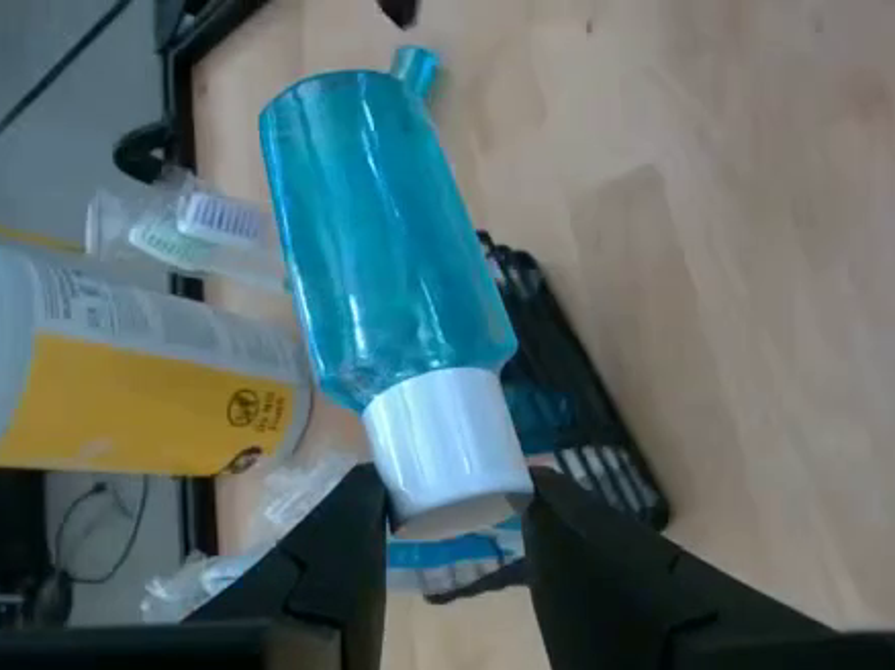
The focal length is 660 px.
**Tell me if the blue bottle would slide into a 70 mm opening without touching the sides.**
Yes

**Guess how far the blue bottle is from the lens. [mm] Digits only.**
104

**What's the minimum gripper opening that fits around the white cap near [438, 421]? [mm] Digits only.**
21

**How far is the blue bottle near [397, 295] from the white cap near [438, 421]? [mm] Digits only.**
22

